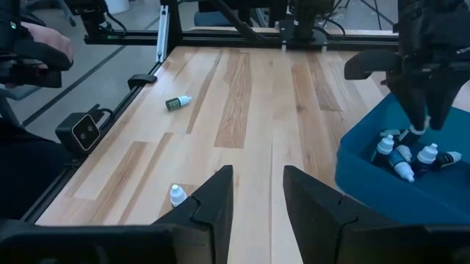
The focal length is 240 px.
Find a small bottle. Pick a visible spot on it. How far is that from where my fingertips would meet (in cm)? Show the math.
Where the fingertips would meet: pixel (258, 174), depth ≈ 10.9 cm
Small bottle: pixel (178, 102), depth ≈ 44.4 cm
Ahead = object depth - fingertip depth = 44.4 - 10.9 = 33.5 cm
Right of the fingertips ≈ -11.5 cm
Down from the fingertips ≈ -7.7 cm
Total distance = √(ahead² + right² + down²) = √(33.5² + (-11.5)² + (-7.7)²) = 36.2 cm
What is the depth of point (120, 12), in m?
3.687
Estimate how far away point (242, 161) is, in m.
0.347
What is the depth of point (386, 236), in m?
0.043
